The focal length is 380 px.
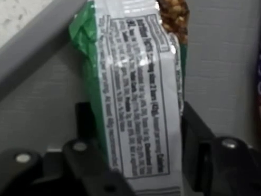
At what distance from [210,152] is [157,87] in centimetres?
3.1

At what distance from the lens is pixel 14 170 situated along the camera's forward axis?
0.11 m

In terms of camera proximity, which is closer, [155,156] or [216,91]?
[155,156]

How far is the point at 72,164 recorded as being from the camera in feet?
0.37

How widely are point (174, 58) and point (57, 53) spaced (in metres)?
0.06

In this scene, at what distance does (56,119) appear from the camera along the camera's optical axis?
19.0 cm

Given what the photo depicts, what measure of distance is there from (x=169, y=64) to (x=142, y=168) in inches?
1.71

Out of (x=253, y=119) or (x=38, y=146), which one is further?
(x=253, y=119)

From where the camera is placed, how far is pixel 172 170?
16.1 cm

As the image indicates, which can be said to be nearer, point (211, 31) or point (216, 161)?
point (216, 161)

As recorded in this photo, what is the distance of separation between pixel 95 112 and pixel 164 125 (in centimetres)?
2.7

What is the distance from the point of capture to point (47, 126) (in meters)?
0.19

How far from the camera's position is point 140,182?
0.526 ft

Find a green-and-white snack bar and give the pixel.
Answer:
(139,59)

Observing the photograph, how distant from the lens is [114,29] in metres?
0.15

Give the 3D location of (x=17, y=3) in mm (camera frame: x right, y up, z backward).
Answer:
(-52, 44, -172)

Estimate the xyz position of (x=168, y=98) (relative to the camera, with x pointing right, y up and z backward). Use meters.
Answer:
(0.014, 0.000, -0.151)

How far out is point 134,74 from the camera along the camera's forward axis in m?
0.15
